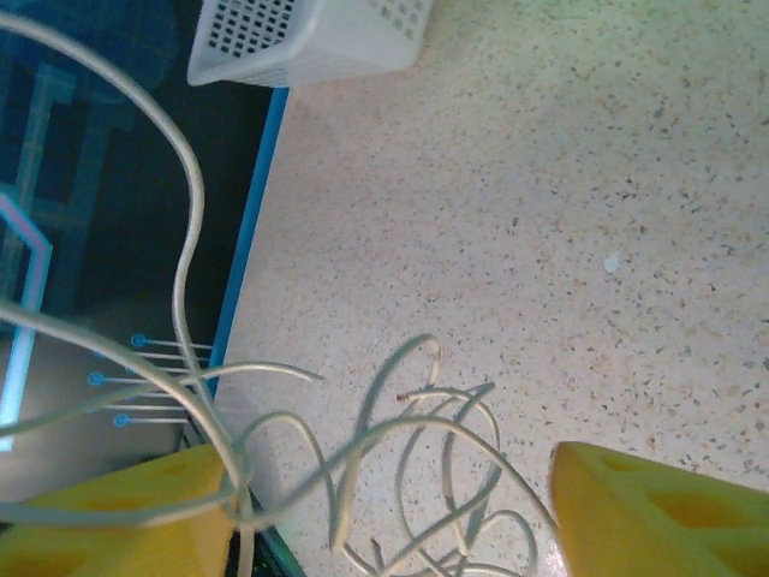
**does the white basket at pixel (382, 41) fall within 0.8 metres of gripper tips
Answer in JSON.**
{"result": true}

